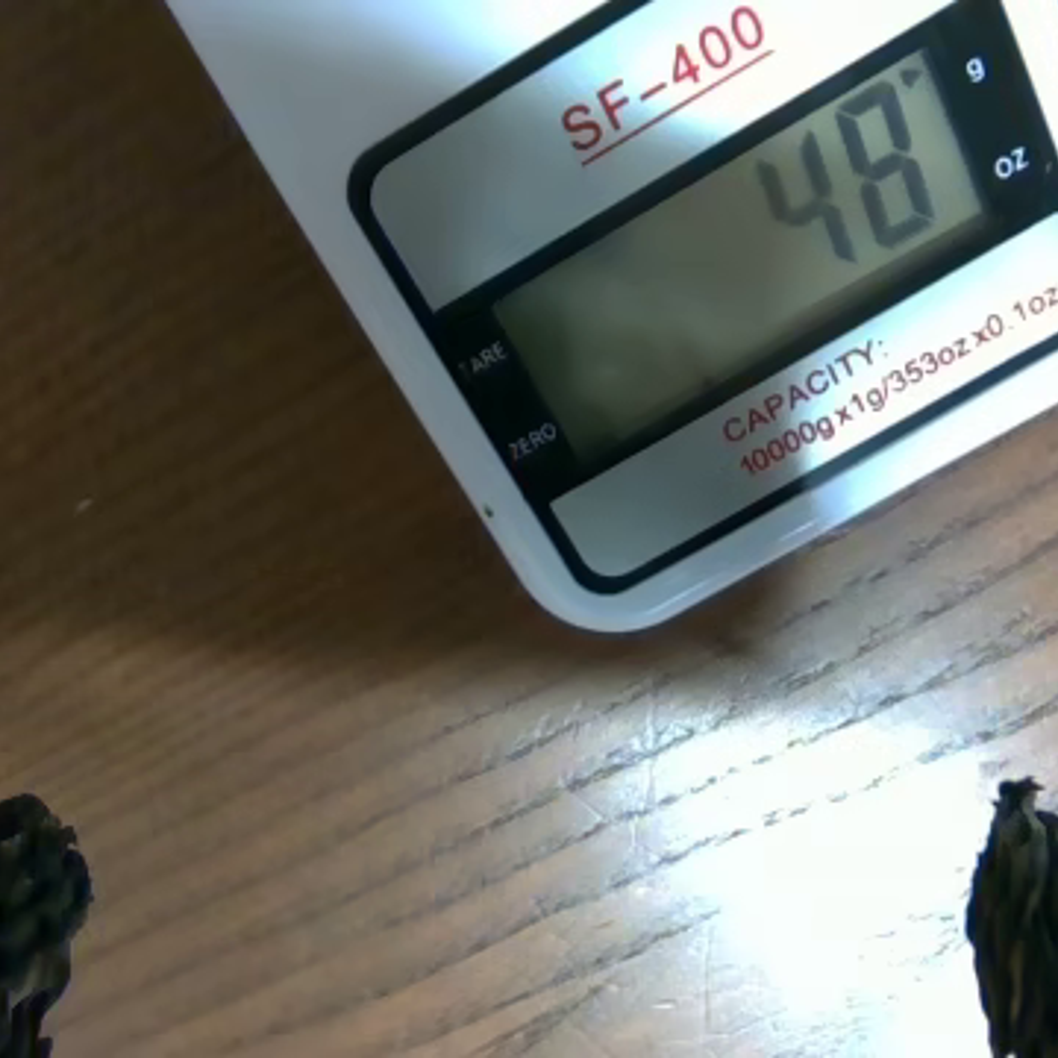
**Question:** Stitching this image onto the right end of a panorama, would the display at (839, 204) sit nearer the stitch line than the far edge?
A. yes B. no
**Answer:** B

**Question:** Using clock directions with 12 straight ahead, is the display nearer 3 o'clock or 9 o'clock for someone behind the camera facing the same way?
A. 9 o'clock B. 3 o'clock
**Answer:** B

